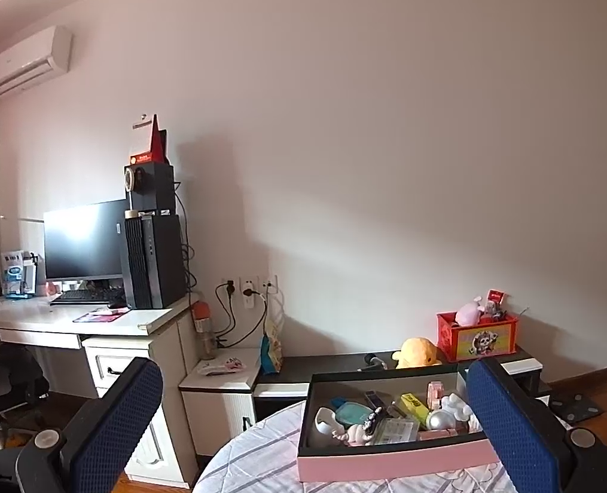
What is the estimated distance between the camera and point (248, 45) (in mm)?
1599

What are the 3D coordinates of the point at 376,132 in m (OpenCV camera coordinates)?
(0.327, -0.516, 1.587)

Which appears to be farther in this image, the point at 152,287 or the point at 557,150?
the point at 557,150

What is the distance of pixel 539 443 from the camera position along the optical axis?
62 millimetres

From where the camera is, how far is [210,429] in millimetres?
1327

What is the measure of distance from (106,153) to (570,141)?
2.432 meters

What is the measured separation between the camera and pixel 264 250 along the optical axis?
1.646m

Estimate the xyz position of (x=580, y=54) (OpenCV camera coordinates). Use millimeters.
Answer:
(1609, -1140, 1472)

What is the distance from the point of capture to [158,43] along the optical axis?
5.333 ft

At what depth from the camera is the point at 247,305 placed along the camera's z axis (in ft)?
5.397

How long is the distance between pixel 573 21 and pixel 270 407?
2.652 m

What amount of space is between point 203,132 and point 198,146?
0.235ft

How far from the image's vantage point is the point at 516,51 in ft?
4.951

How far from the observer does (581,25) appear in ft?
4.764

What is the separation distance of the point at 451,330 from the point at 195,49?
5.847 feet

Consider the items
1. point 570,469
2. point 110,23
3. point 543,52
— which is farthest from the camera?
point 110,23

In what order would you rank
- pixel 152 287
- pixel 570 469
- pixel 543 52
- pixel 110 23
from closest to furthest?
1. pixel 570 469
2. pixel 152 287
3. pixel 543 52
4. pixel 110 23

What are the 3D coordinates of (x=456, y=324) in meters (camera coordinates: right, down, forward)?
(0.669, 0.341, 1.492)

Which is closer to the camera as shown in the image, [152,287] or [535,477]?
[535,477]

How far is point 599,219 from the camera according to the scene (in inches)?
60.03

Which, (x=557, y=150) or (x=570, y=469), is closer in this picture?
(x=570, y=469)

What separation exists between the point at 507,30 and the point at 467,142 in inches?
29.45

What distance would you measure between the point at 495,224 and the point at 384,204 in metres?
0.551
